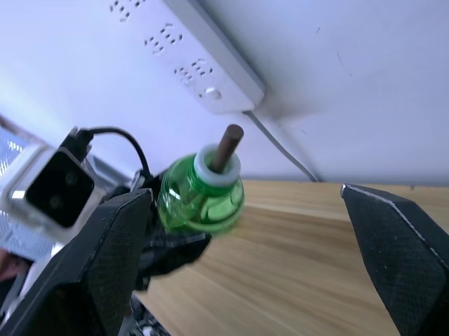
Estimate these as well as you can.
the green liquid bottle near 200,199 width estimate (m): 0.045
